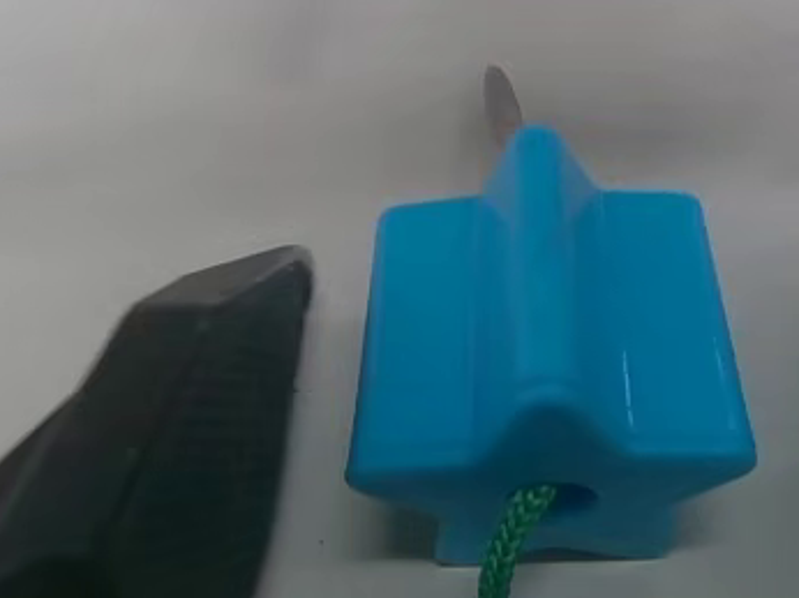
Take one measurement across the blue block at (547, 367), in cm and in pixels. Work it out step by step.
Real size ≈ 3.7 cm
Opposite edges: (541, 127), (553, 545)
Apparent size = √((553 - 541)² + (545 - 127)²) = 418 px
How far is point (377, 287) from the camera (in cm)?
8.3
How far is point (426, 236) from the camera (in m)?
0.086
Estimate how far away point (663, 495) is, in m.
0.076
